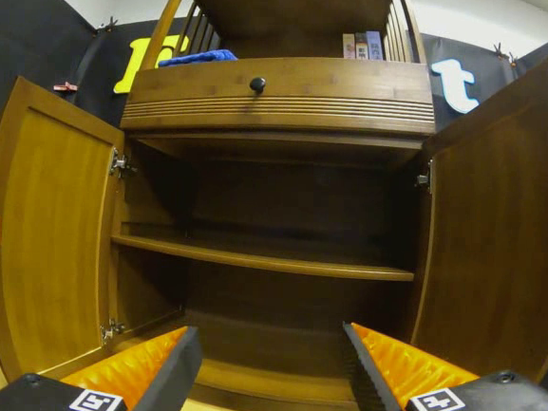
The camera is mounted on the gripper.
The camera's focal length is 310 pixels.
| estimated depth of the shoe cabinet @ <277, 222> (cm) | 82.3 |
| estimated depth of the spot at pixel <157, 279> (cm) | 68.8 |
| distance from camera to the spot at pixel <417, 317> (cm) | 37.3 |
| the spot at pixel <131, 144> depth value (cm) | 54.1 |
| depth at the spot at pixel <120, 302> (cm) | 54.0 |
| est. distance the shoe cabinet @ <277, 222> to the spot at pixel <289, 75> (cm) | 46.7 |
